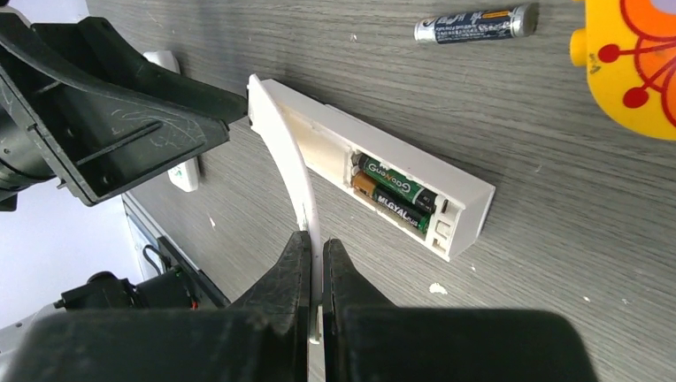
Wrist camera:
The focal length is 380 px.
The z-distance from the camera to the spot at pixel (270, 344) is 0.040 meters.
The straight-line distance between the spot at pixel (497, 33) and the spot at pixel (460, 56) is 0.021 meters.
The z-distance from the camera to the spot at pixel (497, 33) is 0.130 meters.
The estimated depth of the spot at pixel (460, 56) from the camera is 0.150 meters.
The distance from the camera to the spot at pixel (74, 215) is 0.686 meters.
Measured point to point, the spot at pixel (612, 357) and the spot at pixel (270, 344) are 0.155 meters apart.
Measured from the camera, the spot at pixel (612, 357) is 0.141 meters away.
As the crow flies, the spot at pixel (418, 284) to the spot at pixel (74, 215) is 0.715 meters.
